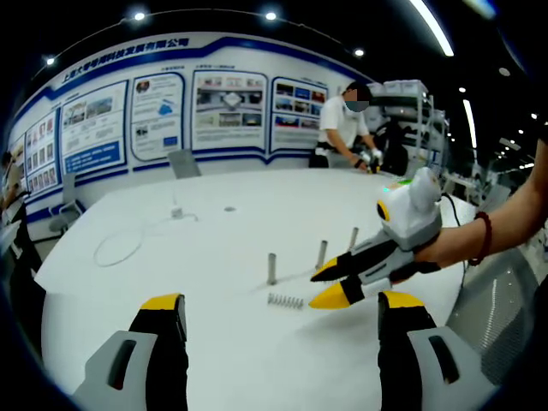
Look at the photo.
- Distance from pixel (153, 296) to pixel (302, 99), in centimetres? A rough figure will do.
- 273 cm
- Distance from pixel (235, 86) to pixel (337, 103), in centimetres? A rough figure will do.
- 129 cm
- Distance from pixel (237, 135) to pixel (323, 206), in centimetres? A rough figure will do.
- 184 cm
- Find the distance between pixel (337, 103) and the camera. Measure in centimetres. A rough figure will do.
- 131 cm
